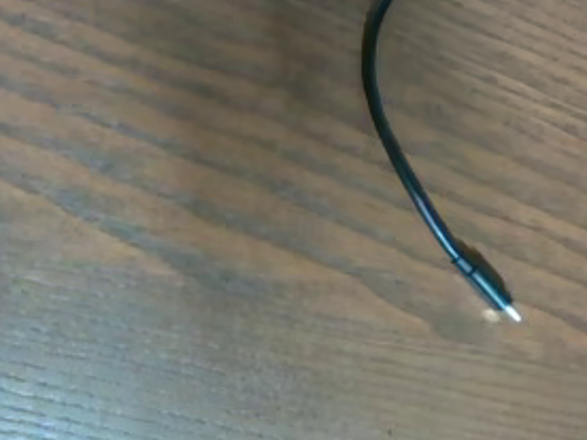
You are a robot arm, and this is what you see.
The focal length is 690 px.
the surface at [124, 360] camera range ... 22.0 cm.
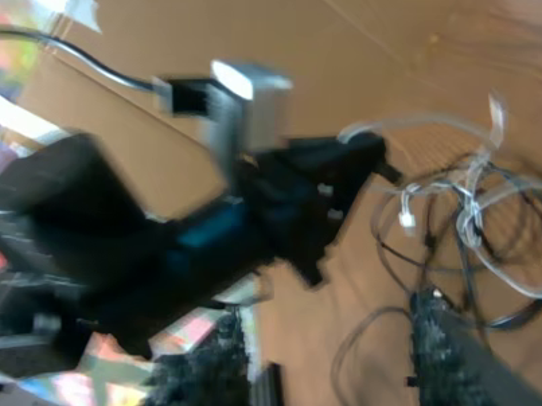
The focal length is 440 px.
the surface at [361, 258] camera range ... 68.7 cm.
